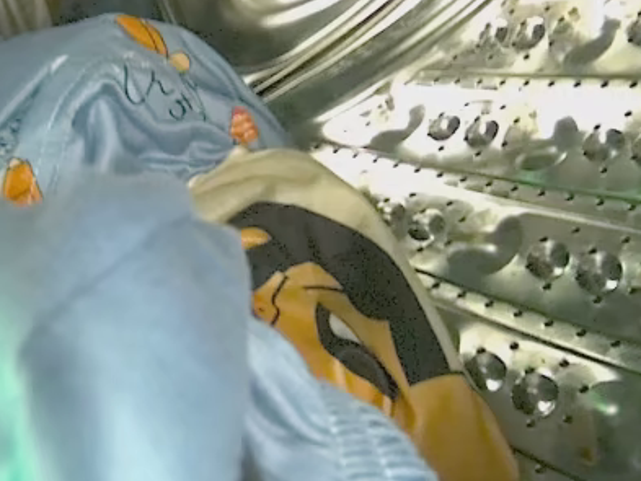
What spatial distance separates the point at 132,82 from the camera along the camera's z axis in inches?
9.85

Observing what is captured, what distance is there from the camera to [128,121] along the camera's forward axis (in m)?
0.245

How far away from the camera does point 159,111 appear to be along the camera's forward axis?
253 millimetres

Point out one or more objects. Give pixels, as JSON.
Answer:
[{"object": "clothes", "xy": [70, 323]}]

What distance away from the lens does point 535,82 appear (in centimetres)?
31.8

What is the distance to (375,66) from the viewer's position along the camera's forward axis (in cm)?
36.9
